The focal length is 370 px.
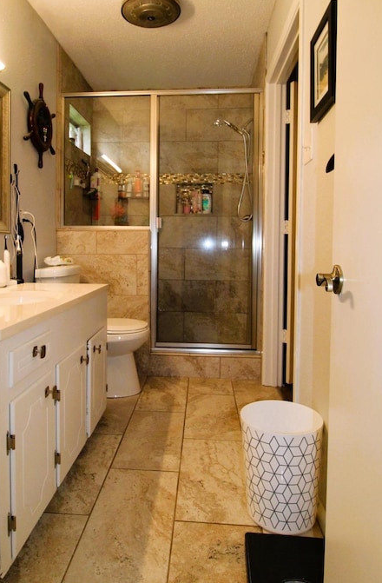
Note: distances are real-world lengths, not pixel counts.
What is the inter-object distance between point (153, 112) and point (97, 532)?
2.80 meters

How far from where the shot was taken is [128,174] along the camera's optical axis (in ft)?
10.3

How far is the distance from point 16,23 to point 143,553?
8.70 feet

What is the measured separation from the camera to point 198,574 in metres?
1.25

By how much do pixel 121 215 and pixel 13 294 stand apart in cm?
163

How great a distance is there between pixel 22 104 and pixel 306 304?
6.48 ft

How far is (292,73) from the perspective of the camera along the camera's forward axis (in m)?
2.34

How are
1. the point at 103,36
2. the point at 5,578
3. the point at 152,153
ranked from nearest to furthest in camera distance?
1. the point at 5,578
2. the point at 103,36
3. the point at 152,153

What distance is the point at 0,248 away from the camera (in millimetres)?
1939

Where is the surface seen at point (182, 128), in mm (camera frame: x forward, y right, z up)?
(3151, -75, 1452)

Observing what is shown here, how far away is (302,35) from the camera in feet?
5.09

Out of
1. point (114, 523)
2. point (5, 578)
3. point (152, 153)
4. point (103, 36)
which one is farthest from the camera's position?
point (152, 153)

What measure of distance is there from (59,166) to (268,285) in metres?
1.81

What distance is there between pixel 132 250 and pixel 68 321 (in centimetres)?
150

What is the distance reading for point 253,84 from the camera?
10.6 ft

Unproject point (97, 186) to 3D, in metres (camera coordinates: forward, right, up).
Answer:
(3.14, -0.83, 0.93)

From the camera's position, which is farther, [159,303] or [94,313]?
[159,303]

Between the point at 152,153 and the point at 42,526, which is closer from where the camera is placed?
the point at 42,526

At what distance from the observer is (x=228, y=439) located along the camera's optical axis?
6.78ft

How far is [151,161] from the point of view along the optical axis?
3005 mm

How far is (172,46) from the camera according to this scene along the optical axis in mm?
2662

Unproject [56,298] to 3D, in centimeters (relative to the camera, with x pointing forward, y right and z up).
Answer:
(153, -56, -2)

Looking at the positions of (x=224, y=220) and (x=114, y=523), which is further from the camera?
(x=224, y=220)
